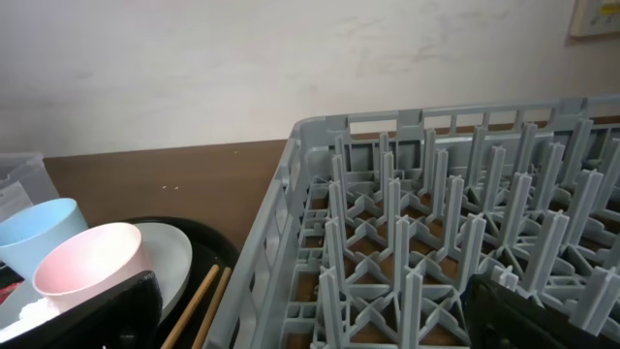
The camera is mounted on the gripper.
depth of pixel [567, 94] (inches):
21.9
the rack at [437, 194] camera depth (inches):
14.0
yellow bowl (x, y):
not in this picture
